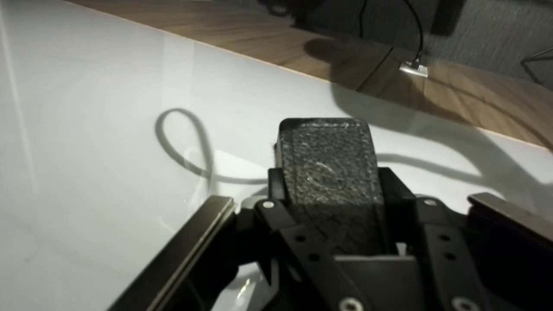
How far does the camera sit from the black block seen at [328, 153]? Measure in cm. The black block seen at [328, 153] sits about 16.1 cm away.
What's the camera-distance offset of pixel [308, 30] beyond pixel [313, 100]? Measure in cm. Roughly 70.7 cm farther from the camera.
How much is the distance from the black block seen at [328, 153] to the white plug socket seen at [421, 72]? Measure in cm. Looks like 92.6 cm.
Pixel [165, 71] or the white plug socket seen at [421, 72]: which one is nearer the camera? pixel [165, 71]
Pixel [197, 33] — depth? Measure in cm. Pixel [197, 33] sits about 82.7 cm away.
